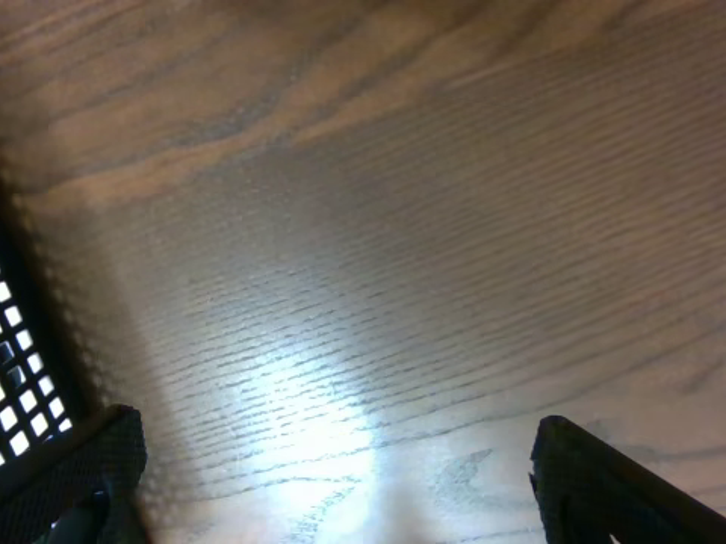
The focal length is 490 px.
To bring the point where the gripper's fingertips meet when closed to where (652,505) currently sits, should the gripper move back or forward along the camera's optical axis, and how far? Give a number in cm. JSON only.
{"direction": "back", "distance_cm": 3.1}

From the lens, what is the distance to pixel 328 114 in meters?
0.221

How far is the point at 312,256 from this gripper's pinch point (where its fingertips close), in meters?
0.150

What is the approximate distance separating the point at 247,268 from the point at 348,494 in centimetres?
13.9

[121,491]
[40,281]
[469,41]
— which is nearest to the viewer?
[121,491]

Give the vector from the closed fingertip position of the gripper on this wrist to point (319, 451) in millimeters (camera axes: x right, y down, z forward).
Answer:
(-18, 63, 171)

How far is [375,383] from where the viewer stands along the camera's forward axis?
25.5 centimetres

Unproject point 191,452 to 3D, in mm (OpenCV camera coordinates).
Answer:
(-95, 100, 265)

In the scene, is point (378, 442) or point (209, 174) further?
point (378, 442)

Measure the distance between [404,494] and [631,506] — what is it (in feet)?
0.743

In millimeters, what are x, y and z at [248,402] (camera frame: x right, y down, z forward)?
(-61, 69, 258)

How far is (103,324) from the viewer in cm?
24.5

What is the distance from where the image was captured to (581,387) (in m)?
0.257

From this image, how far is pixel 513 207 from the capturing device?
23.3 cm

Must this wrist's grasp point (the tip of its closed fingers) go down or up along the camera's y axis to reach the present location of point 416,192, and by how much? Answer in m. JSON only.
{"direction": "up", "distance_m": 0.071}

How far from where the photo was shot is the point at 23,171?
0.225 metres

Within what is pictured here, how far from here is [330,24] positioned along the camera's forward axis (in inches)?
8.31

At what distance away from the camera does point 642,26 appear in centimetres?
21.4

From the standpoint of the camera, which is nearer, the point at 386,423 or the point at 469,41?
the point at 469,41

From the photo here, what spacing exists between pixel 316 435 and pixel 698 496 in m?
0.208

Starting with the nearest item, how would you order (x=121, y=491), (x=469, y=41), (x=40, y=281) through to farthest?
(x=121, y=491) < (x=469, y=41) < (x=40, y=281)

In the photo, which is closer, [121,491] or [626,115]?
[121,491]

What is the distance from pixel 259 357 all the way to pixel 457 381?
103 mm

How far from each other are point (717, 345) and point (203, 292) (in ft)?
0.842

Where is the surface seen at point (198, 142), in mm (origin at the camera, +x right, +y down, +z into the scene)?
(-76, -60, 223)

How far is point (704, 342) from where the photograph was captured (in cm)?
25.1

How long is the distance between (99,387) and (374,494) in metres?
0.161
